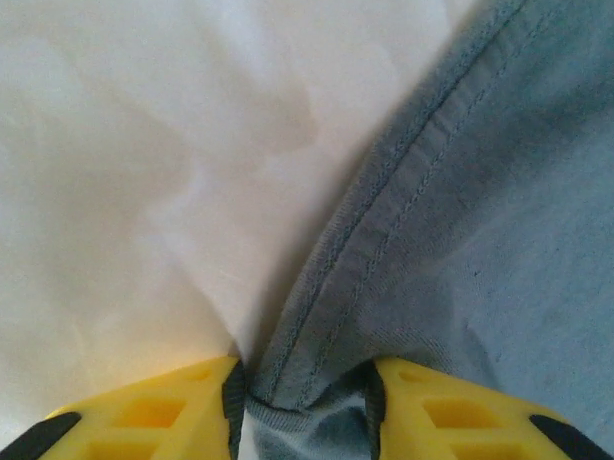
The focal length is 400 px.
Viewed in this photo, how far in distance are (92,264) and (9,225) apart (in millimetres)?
14

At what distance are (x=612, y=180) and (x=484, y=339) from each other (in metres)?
0.053

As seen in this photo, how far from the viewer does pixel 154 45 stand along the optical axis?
0.201 feet

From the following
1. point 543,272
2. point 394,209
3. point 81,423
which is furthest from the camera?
point 543,272

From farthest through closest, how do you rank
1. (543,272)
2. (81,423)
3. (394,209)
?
(543,272) > (394,209) > (81,423)

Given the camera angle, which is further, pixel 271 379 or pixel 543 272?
pixel 543 272

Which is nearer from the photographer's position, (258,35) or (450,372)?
(258,35)

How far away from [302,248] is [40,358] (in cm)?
5.6

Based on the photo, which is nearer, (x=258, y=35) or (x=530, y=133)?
(x=258, y=35)

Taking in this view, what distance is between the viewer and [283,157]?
7.7 cm

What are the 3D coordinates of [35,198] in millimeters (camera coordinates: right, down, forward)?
(-44, -5, 63)

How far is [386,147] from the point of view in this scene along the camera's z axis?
0.272 feet

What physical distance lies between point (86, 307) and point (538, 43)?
108 millimetres

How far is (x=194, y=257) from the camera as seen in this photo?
0.078 meters

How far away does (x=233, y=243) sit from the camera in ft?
0.263

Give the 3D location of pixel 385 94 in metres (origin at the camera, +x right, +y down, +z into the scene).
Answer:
(0.016, -0.028, 0.080)

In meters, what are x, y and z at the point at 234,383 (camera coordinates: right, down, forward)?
(-0.016, 0.034, 0.086)

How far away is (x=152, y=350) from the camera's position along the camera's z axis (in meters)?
0.082

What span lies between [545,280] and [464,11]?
7.2 cm

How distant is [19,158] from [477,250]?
0.094 metres

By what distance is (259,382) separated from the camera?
0.281 ft

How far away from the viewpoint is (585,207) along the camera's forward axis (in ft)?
0.337

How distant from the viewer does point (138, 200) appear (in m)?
0.069
